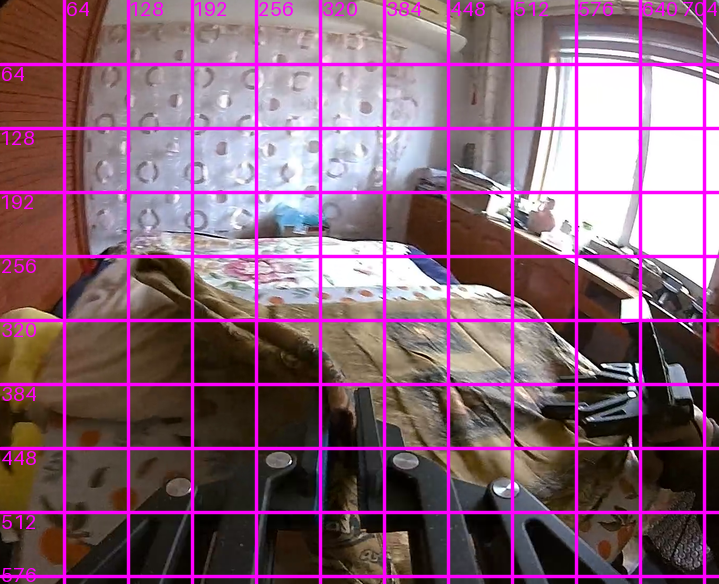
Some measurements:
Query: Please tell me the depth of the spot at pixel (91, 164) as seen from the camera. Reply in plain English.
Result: Maybe 1.36 metres.
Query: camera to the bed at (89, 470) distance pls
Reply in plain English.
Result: The depth is 0.14 metres.
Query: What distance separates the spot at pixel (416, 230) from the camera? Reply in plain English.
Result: 2.37 metres.
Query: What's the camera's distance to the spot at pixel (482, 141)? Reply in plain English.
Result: Around 2.02 metres.
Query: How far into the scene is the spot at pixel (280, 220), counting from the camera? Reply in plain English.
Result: Maybe 1.98 metres.
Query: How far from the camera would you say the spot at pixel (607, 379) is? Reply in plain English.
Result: 0.29 metres from the camera.
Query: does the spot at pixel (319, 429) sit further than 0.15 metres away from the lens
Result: no
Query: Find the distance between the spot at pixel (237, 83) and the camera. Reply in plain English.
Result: It's roughly 1.57 metres from the lens.
